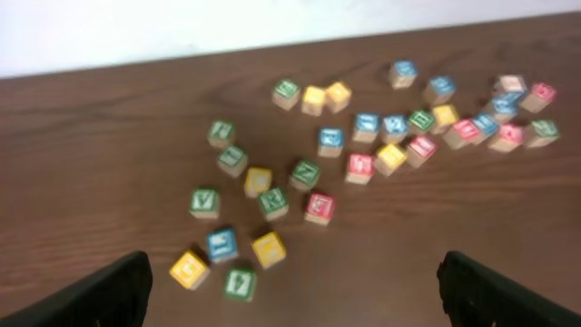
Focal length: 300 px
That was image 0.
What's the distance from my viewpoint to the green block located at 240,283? 13.3 inches
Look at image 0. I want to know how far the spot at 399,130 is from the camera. 17.1 inches
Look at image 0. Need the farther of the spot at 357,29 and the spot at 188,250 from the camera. the spot at 357,29
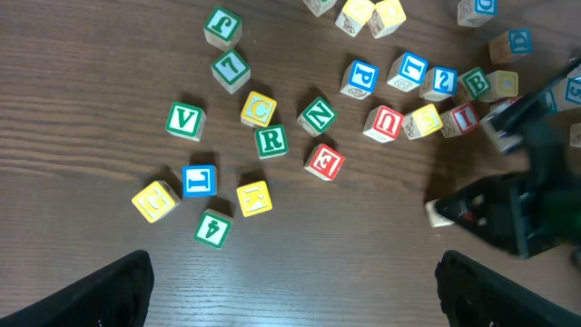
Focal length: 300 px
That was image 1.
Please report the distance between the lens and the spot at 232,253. 12.7 inches
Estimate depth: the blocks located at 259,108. 12.0 inches
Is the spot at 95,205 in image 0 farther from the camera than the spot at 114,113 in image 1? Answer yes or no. yes
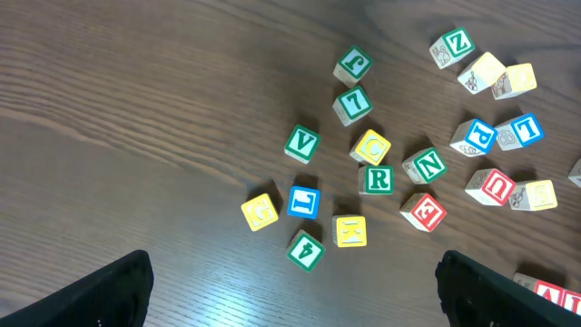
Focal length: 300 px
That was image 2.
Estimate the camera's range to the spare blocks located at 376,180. 12.3 inches
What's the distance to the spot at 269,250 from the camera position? 13.0 inches
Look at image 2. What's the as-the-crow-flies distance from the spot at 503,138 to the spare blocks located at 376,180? 6.6 inches
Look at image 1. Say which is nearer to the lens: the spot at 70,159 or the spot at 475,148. the spot at 70,159
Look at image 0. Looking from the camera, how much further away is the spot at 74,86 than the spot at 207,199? 4.5 inches
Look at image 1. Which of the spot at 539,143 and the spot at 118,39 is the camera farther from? the spot at 118,39
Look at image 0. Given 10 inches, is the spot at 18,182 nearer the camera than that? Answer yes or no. no
